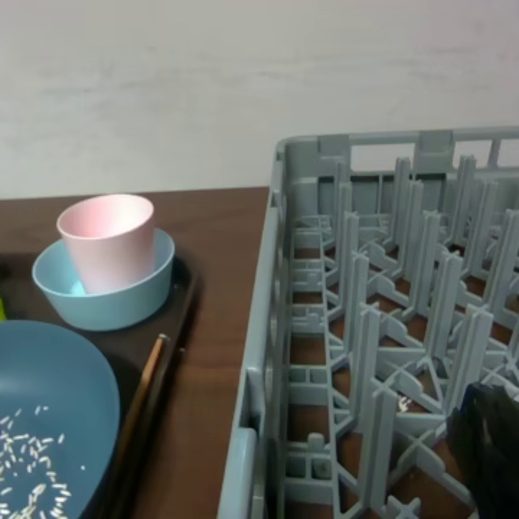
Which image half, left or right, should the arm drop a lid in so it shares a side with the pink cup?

left

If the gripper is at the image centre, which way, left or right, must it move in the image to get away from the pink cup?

right

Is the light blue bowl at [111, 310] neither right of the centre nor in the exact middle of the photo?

yes

